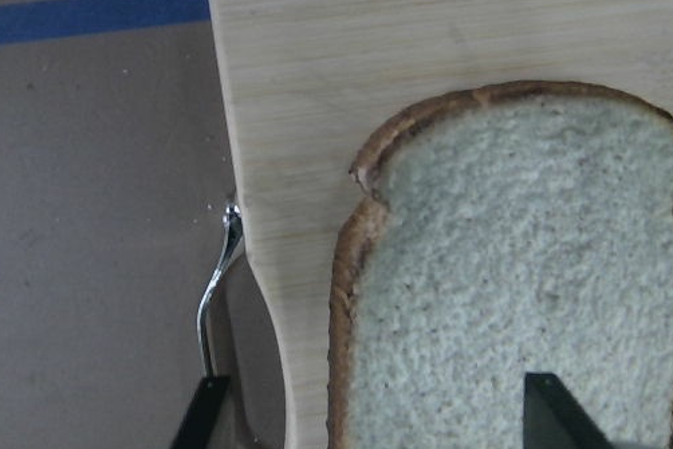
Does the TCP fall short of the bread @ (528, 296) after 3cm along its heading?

nope

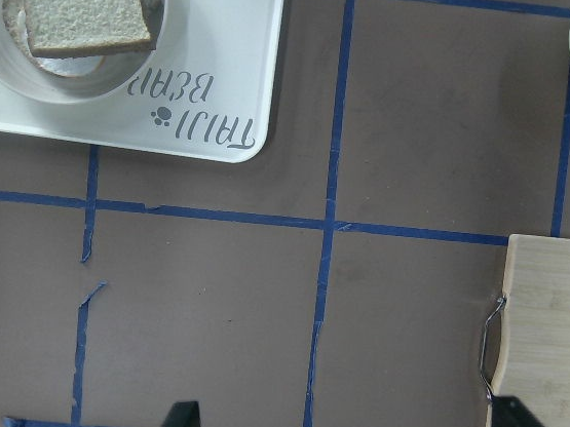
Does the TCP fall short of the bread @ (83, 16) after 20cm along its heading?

yep

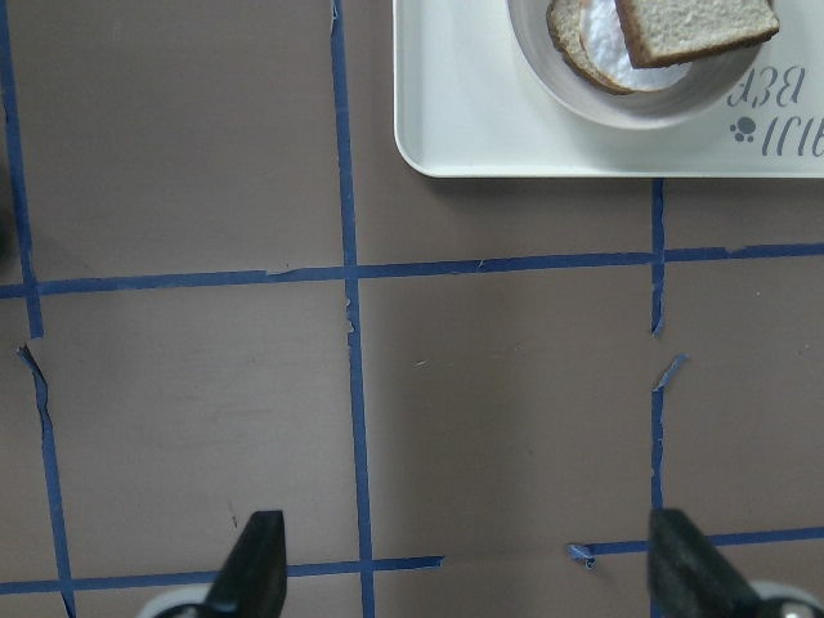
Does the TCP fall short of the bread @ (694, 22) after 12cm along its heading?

yep

